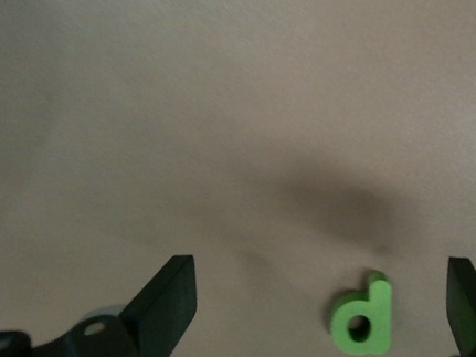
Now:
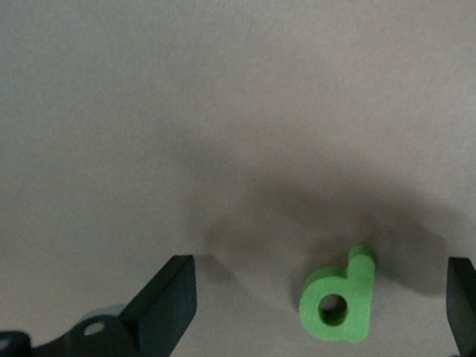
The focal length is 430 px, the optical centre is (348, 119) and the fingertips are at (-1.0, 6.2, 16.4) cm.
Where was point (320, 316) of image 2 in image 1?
[348, 335]
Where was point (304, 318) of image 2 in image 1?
[335, 338]
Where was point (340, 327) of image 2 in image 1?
[366, 343]
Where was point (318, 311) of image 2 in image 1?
[346, 330]
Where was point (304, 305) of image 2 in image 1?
[334, 327]
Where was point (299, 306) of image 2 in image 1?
[330, 328]
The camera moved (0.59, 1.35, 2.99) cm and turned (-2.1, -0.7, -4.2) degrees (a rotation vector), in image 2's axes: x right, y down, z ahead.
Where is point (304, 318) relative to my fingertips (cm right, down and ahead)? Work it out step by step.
Same point in image 1: (335, 338)
Lens distortion: small
Corrected for the turn = (335, 338) rotated by (2.1, 0.7, 4.2) degrees = (325, 317)
Shift in x = 325 - 304 = 21 px
Pixels from centre = 325 - 348 = -23 px
Depth = (focal length × move right - pixels from centre × move ahead) / shift = (430 × 0.59 - (-23) × 2.99) / 21 = (253.7 - (-68.77)) / 21 = 322.47 / 21 = 15.4 cm
Right of the camera = (x - centre x) × depth / focal length = (304 - 348) × 15.4 / 430 = -1.6 cm
Down from the camera = (y - centre y) × depth / focal length = (318 - 119) × 15.4 / 430 = 7.1 cm
Offset = (right, down, depth) - fingertips = (-1.6, 7.1, 15.4) - (-1.0, 6.2, 16.4) = (-0.6, 0.9, -1.0) cm
Would the fingertips close on that exact spot? yes
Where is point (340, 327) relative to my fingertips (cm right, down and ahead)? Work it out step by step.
Same point in image 1: (366, 343)
Lens distortion: small
Corrected for the turn = (366, 343) rotated by (2.1, 0.7, 4.2) degrees = (355, 324)
Shift in x = 355 - 340 = 15 px
Pixels from centre = 355 - 348 = 7 px
Depth = (focal length × move right - pixels from centre × move ahead) / shift = (430 × 0.59 - 7 × 2.99) / 15 = (253.7 - 20.93) / 15 = 232.77 / 15 = 15.5 cm
Right of the camera = (x - centre x) × depth / focal length = (340 - 348) × 15.5 / 430 = -0.3 cm
Down from the camera = (y - centre y) × depth / focal length = (327 - 119) × 15.5 / 430 = 7.5 cm
Offset = (right, down, depth) - fingertips = (-0.3, 7.5, 15.5) - (-1.0, 6.2, 16.4) = (0.7, 1.3, -0.9) cm
Would the fingertips close on that exact spot? maybe
